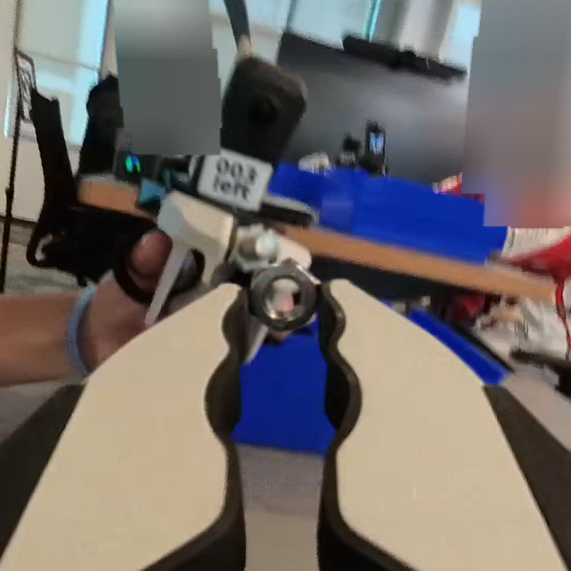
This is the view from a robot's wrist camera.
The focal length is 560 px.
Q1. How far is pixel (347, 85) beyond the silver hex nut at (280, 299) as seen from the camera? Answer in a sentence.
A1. Behind the silver hex nut at (280, 299), at a greater camera distance, sits pixel (347, 85), by 3.83 metres.

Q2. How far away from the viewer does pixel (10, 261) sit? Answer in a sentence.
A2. Looking through the camera, pixel (10, 261) is about 3.84 metres away.

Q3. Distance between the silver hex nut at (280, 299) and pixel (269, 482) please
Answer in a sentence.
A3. The estimated distance from pixel (269, 482) to the silver hex nut at (280, 299) is 0.31 metres.

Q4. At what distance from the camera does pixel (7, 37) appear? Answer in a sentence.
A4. Relative to the camera, pixel (7, 37) sits at a depth of 4.69 metres.

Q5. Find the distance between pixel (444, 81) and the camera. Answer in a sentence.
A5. The estimated depth of pixel (444, 81) from the camera is 4.09 metres.

